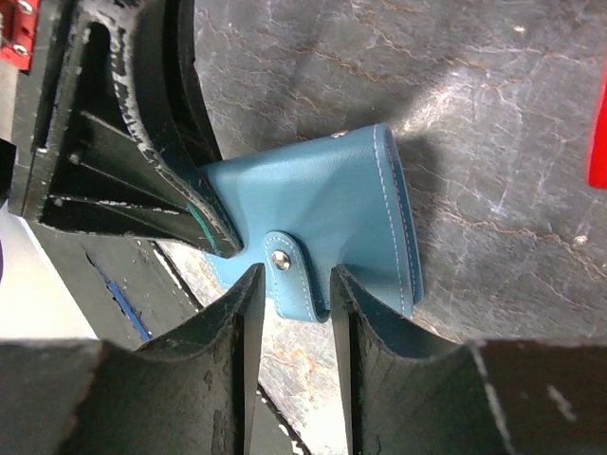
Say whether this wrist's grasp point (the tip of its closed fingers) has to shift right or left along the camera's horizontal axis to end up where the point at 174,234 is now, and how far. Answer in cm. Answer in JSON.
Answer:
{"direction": "left", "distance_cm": 5.3}

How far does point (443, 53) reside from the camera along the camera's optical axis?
0.422 feet

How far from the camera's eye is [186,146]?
0.436 feet

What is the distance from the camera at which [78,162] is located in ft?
0.41

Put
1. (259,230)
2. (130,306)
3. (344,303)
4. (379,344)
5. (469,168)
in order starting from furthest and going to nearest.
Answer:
(130,306) > (259,230) > (469,168) > (344,303) > (379,344)

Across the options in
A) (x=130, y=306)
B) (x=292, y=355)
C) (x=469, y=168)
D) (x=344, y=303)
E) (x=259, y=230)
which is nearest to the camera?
(x=344, y=303)

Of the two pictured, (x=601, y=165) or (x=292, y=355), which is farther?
(x=292, y=355)

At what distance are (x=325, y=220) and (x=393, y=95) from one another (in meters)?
0.05

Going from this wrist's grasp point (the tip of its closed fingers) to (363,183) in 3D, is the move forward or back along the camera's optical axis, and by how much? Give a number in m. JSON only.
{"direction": "back", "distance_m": 0.028}

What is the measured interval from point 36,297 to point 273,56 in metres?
0.33

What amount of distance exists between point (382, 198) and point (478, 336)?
0.220ft

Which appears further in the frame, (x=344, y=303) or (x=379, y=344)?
(x=344, y=303)

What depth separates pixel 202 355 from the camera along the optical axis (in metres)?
0.06

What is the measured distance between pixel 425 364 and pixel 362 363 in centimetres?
3.6

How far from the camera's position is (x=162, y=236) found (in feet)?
0.52

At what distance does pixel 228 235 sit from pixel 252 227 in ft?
0.04

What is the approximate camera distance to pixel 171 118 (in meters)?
0.11

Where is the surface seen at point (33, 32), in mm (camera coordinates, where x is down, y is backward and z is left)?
(-35, -66, 48)

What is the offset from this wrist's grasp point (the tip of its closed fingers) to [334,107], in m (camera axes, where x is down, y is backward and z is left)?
(-0.068, -0.005, -0.016)

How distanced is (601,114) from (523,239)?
51 millimetres

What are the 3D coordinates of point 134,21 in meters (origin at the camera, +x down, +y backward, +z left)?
(-0.039, -0.070, 0.032)

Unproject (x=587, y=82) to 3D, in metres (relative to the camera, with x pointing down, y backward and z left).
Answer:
(-0.043, -0.109, -0.085)

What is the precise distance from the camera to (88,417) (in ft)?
0.11

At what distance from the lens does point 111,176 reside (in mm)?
132

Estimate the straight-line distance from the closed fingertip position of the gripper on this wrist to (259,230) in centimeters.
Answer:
2.4

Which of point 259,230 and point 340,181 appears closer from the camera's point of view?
point 340,181

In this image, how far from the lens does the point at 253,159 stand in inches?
5.35
